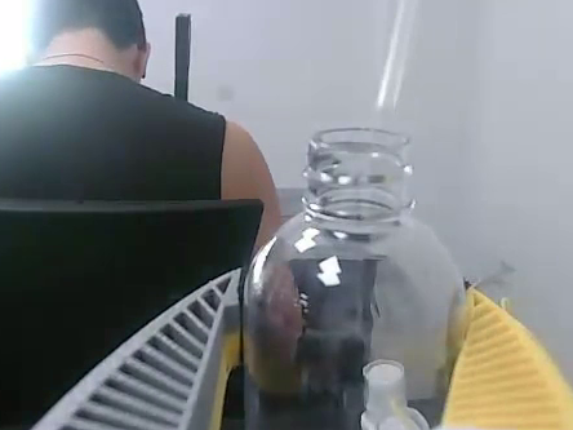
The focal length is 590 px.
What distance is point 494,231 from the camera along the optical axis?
5.457 ft

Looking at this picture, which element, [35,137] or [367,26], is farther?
[367,26]

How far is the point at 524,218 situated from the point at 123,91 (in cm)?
116.6

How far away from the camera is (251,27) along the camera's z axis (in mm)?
2009

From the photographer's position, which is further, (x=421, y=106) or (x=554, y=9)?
(x=421, y=106)

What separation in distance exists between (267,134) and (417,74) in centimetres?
56.0

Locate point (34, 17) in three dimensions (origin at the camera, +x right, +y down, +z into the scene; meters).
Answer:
(-0.345, -0.271, 0.810)

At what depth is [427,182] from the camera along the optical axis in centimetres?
194.8

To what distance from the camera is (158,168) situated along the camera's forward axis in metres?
0.687

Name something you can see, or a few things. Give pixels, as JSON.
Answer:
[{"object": "clear bottle", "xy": [351, 275]}]

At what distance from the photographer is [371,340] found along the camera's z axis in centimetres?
10.9

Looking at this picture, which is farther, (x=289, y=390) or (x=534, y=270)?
(x=534, y=270)

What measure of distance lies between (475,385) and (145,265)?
543 millimetres

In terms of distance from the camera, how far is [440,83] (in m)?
1.872

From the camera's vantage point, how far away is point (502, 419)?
0.289ft

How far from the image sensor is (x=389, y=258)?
0.358 ft

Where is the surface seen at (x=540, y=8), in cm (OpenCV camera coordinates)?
(63.5, -51.7, 141.8)

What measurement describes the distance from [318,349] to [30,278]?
517 millimetres
